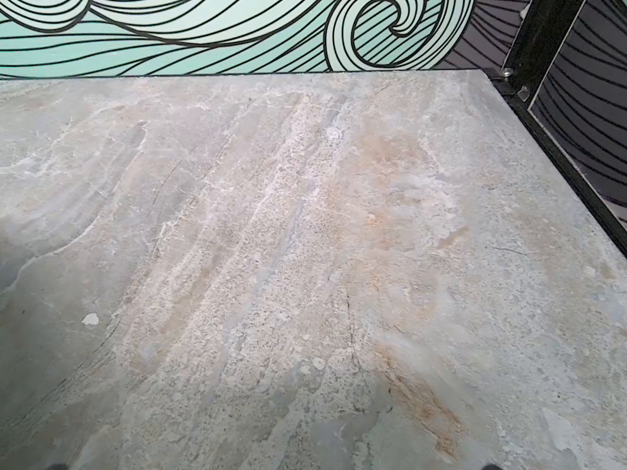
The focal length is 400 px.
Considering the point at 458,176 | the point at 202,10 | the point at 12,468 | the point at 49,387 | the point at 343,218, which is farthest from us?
the point at 202,10

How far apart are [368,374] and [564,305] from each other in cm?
12.3

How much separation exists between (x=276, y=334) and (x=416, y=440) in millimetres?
76

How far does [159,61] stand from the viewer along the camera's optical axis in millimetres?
397

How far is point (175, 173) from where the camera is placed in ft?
0.908

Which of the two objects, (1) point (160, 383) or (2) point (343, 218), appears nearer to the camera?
(1) point (160, 383)

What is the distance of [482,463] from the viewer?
0.172 meters

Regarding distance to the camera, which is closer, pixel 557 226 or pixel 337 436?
pixel 337 436

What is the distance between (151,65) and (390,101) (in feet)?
0.779

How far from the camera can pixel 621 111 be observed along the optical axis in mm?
363

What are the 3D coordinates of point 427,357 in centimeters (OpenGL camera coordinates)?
(5.5, -5.7, -20.2)

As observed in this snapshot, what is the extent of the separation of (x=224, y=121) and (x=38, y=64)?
22.0 cm

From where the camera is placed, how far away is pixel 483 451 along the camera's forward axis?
0.176 m

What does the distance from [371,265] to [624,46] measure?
295 mm

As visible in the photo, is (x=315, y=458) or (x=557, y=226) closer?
(x=315, y=458)

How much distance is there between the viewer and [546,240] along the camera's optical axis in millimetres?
271

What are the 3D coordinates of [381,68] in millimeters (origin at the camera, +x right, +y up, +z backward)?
(66, 160, -437)

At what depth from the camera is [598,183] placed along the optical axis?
1.225ft

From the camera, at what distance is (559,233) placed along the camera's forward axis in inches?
10.91

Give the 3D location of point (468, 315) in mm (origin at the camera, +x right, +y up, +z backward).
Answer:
(81, -41, -223)

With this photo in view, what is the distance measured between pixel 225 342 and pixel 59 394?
78mm

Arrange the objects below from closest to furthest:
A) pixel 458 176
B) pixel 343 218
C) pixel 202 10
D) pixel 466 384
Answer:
1. pixel 466 384
2. pixel 343 218
3. pixel 458 176
4. pixel 202 10

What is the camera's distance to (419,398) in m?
0.187
